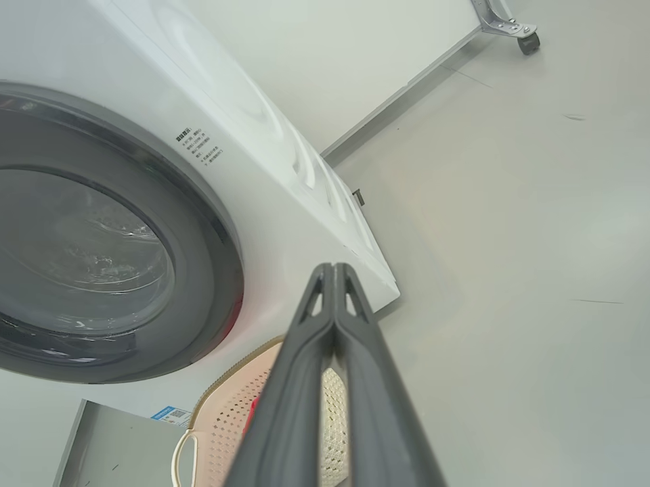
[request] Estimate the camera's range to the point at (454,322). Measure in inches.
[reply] around 21.2 inches
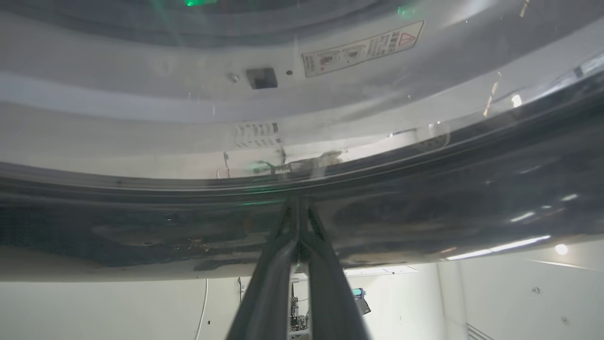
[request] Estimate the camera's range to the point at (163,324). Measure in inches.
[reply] around 27.6 inches
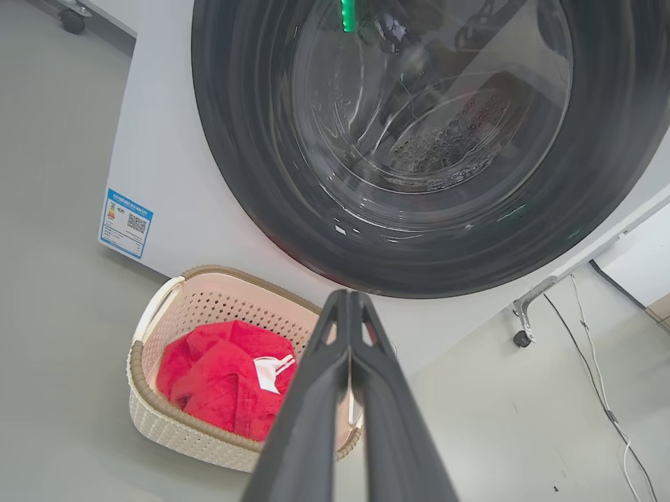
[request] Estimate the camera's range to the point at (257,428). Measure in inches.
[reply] around 15.5 inches
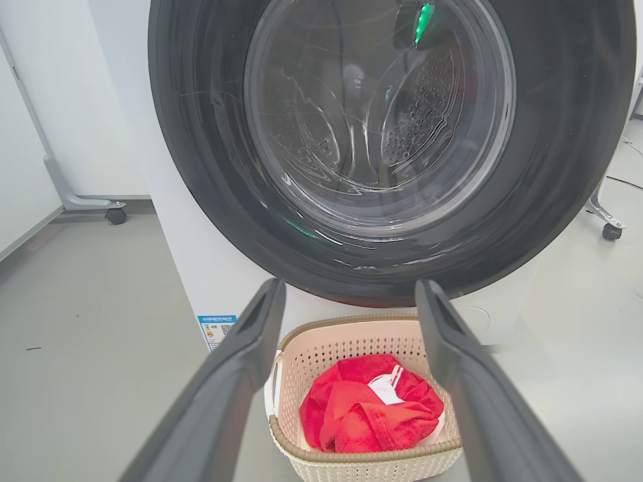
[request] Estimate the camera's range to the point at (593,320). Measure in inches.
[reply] around 26.9 inches
